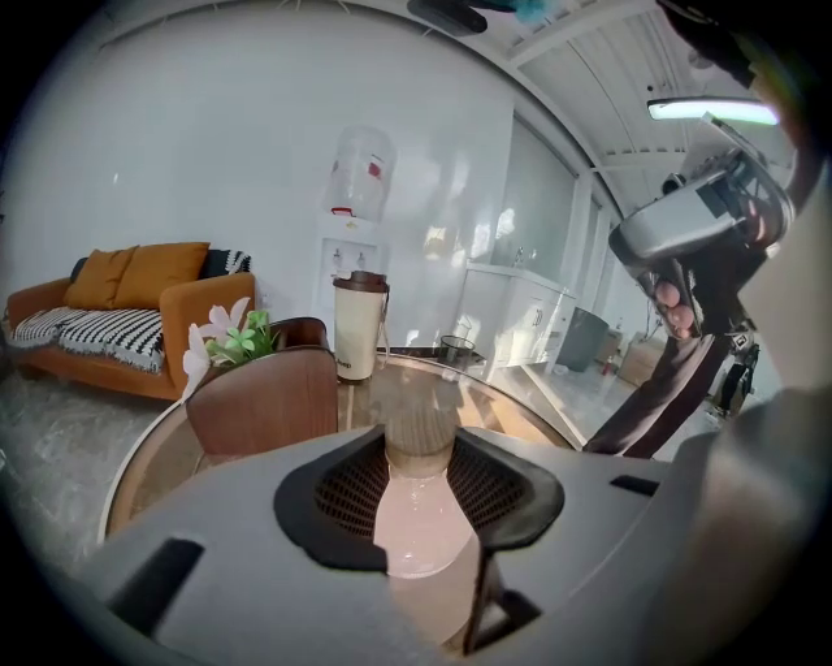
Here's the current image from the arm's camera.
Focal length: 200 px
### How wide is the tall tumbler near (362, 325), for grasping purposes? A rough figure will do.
7cm

